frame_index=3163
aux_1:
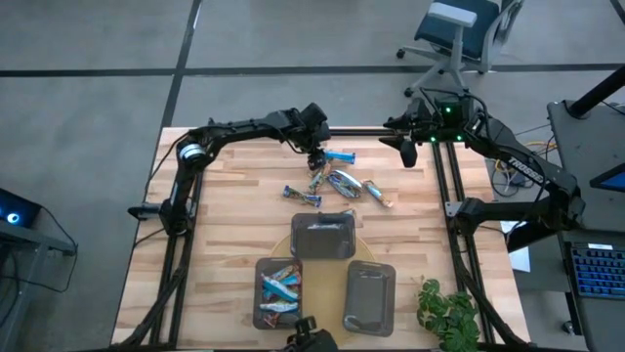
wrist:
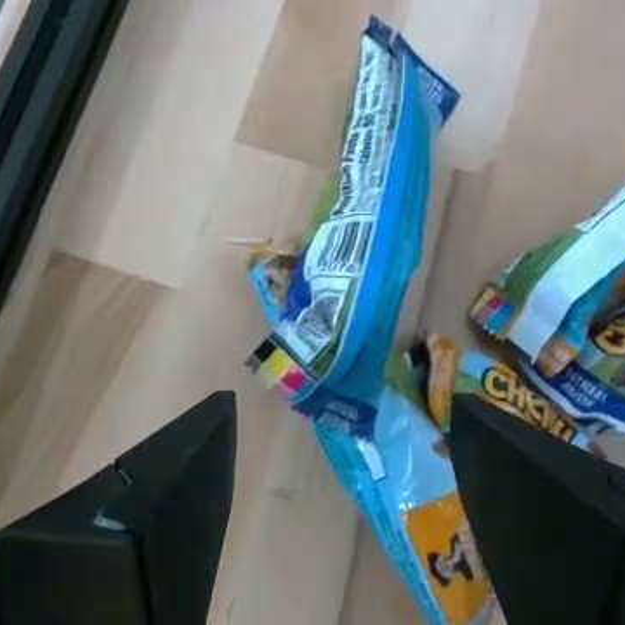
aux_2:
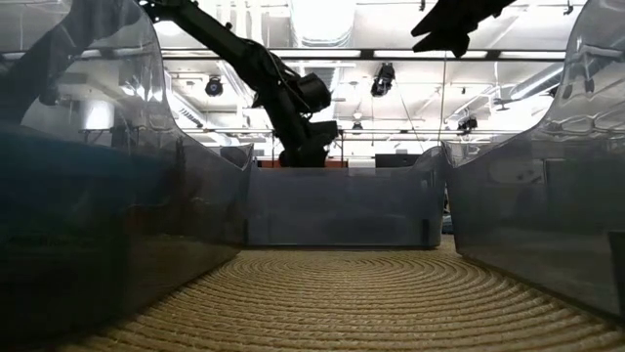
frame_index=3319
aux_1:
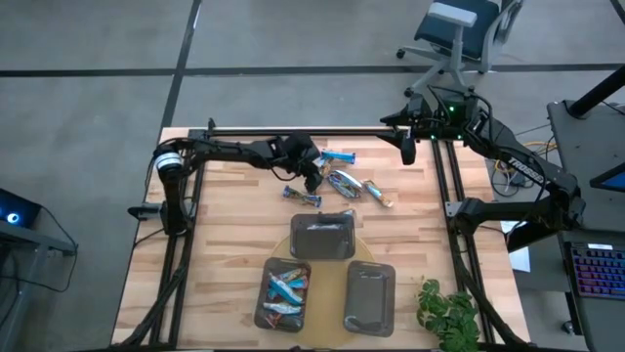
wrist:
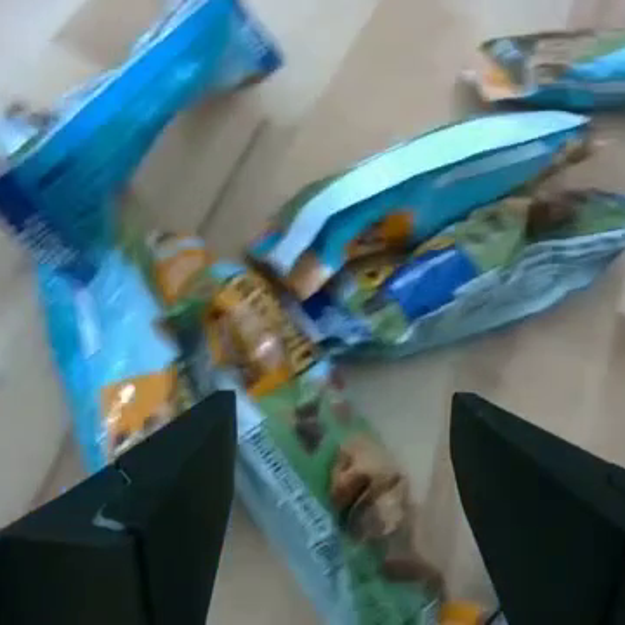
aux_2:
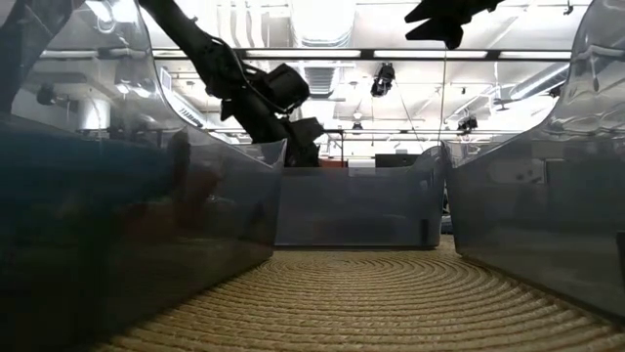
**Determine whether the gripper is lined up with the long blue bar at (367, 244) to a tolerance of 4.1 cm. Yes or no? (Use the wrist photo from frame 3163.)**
Yes.

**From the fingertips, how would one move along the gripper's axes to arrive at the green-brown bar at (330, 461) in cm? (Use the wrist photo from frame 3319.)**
0.1 cm to the left, 2.7 cm down, 2.4 cm forward.

